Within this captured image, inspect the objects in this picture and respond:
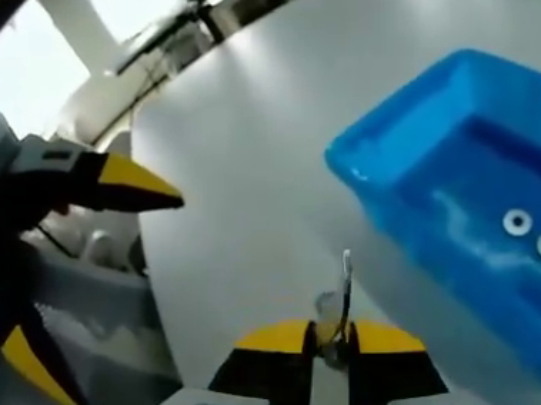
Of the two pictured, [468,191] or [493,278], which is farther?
[468,191]

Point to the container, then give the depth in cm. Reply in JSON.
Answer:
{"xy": [526, 220], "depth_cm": 11.6}

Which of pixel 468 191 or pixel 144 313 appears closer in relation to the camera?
pixel 468 191

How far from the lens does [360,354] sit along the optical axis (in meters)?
0.077

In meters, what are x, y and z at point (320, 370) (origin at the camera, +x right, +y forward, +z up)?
(0.022, 0.139, -0.088)

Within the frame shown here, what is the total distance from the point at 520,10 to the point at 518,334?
376mm

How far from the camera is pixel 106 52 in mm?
2935

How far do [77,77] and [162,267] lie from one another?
386.4 cm

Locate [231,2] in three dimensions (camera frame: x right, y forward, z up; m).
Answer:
(-0.298, 1.589, 1.228)

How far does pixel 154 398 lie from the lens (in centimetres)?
17.3

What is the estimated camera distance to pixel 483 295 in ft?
0.318

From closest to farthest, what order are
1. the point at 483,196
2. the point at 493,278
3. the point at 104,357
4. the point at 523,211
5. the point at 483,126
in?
the point at 493,278 < the point at 523,211 < the point at 483,196 < the point at 483,126 < the point at 104,357

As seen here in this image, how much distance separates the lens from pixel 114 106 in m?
3.313

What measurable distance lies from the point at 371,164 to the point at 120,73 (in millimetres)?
642

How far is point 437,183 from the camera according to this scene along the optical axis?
0.161m

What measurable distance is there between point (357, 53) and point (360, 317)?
28.8 centimetres

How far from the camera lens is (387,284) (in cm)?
14.8

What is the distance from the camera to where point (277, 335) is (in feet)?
0.293
